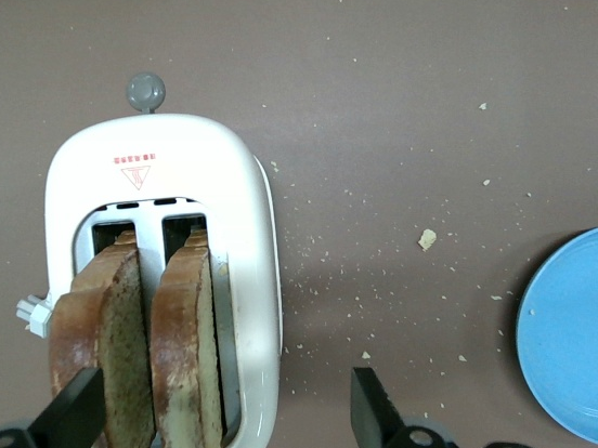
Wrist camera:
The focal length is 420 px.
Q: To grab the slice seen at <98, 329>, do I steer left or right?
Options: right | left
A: left
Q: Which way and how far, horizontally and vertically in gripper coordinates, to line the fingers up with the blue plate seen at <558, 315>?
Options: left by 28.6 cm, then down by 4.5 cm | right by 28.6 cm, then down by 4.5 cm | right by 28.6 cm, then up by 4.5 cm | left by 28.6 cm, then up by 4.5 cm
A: right by 28.6 cm, then down by 4.5 cm
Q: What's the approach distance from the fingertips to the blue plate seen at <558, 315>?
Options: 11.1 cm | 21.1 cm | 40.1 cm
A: 21.1 cm
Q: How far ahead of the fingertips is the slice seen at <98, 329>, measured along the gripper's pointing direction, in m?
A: 0.012 m
